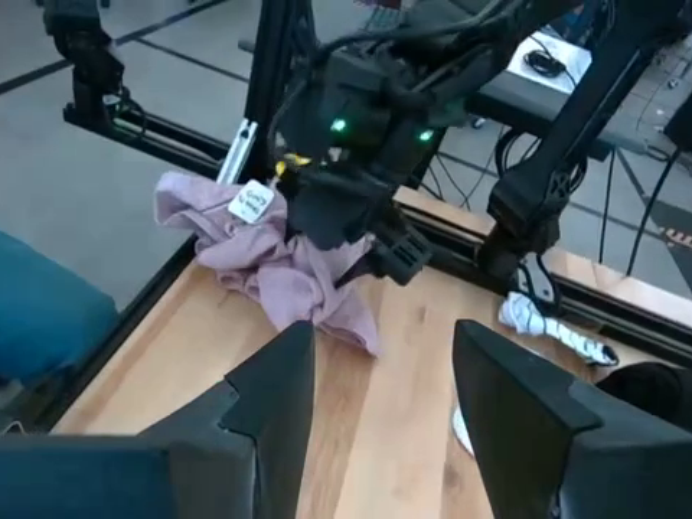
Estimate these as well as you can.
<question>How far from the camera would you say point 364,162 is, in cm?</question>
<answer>36.5 centimetres from the camera.</answer>
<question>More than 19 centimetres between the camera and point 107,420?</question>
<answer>Yes.</answer>
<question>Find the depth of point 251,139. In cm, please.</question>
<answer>Around 57.7 centimetres.</answer>
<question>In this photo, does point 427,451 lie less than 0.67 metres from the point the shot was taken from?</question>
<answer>Yes.</answer>
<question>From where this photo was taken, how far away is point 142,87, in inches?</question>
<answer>Depth: 99.2 inches.</answer>
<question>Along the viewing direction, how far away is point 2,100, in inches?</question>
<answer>Maybe 83.4 inches.</answer>
